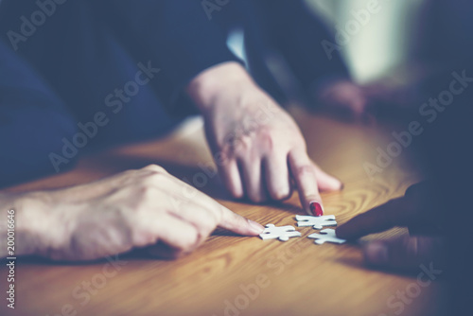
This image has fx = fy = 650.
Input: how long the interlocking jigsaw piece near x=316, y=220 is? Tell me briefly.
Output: 2.6 cm, roughly.
